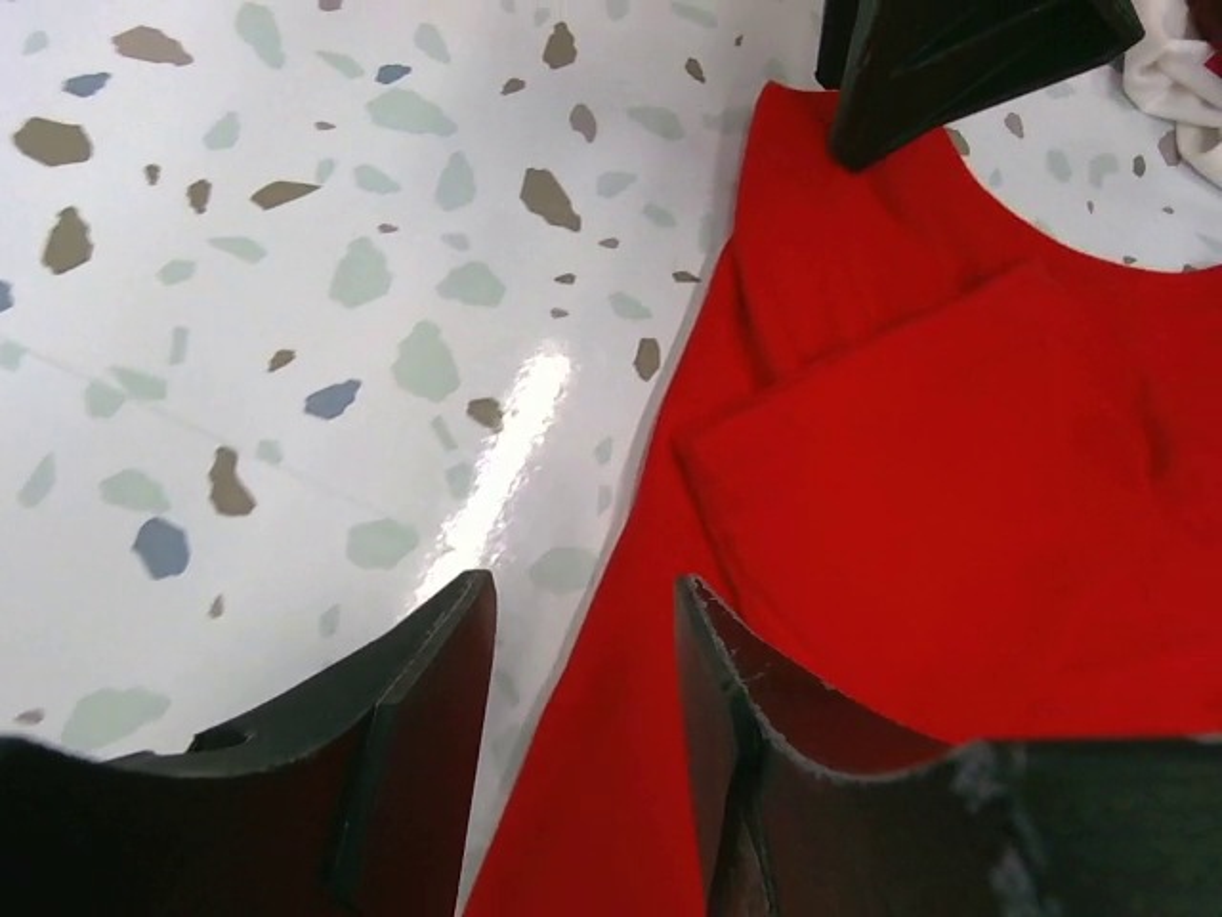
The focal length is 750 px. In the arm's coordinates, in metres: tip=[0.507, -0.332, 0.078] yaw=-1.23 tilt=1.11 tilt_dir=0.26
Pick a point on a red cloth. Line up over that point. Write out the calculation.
Red cloth: at (961, 511)
Spot straight below the gripper: (551, 608)
Error right in the picture: about 0.127 m
Error up in the picture: about 0.031 m
Picture right, in the arm's axes = (cos(yaw), sin(yaw)) = (cos(-1.23), sin(-1.23)) = (0.334, -0.942)
Picture up, in the arm's axes = (-sin(yaw), cos(yaw)) = (0.942, 0.334)
Move = error right * picture right + error up * picture up = 0.127 * (0.334, -0.942) + 0.031 * (0.942, 0.334) = (0.072, -0.109) m
Goal = tip + move = (0.507, -0.332) + (0.072, -0.109) = (0.579, -0.441) m
Distance to move = sqrt(0.072^2 + (-0.109)^2) = 0.131 m
Lined up to begin with (within 0.02 m)? 0.131 >= 0.02, so no
